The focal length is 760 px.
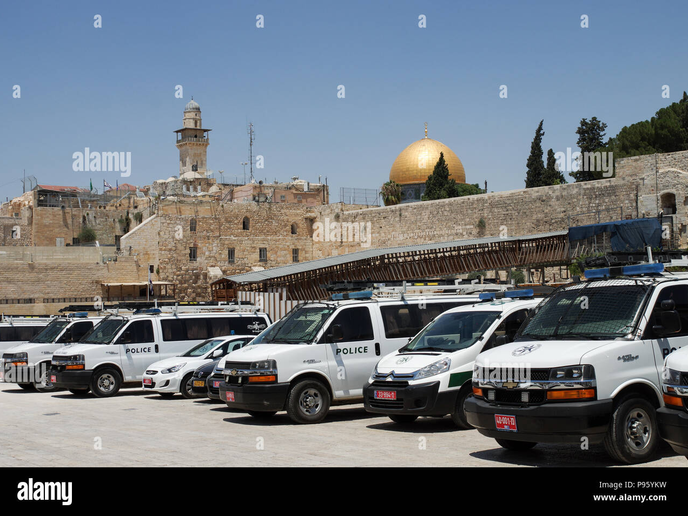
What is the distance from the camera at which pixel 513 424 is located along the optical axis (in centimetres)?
743

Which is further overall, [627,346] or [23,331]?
[23,331]

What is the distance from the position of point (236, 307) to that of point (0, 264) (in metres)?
27.4

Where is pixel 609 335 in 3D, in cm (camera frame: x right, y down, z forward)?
(271, 79, 773)

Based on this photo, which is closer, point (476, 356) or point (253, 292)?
point (476, 356)

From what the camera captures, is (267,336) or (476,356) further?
(267,336)

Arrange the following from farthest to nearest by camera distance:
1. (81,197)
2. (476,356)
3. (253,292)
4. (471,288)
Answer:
(81,197)
(253,292)
(471,288)
(476,356)

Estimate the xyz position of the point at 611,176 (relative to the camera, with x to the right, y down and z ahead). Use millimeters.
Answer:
(16988, -5170, 48049)

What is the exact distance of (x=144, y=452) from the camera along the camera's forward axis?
8.77 meters

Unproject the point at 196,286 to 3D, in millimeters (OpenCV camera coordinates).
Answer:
(-9255, 1810, 47255)

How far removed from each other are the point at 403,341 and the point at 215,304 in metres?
8.45

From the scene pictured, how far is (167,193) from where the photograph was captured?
66.1 meters

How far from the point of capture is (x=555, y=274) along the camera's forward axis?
39313 mm

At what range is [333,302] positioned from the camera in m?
12.1

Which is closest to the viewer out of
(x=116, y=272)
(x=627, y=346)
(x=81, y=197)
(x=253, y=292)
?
(x=627, y=346)

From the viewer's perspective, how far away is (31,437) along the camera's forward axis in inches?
404

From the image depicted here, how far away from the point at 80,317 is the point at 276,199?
46290mm

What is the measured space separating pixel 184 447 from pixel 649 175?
28600 mm

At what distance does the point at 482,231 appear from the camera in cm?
3961

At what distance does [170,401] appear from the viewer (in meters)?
15.4

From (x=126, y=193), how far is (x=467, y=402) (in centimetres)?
7178

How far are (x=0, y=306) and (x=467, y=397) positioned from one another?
117ft

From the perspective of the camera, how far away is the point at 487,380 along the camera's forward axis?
7.88 m
